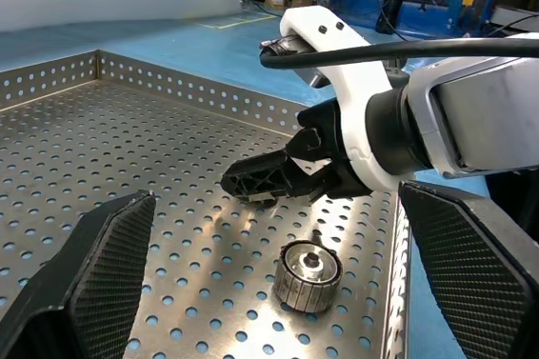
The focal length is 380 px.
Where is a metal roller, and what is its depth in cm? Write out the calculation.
Location: (309, 272)
Opposite edges: (298, 309), (316, 244)
Span in pixels = √((316 - 298)² + (309 - 244)²) = 67 px
Actual span ≈ 3.8 cm
Depth = focal length × actual span / span in pixels = 380 × 3.8 / 67 = 21.6 cm
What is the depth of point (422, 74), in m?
0.167
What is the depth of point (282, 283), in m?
0.211
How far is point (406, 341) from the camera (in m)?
0.168
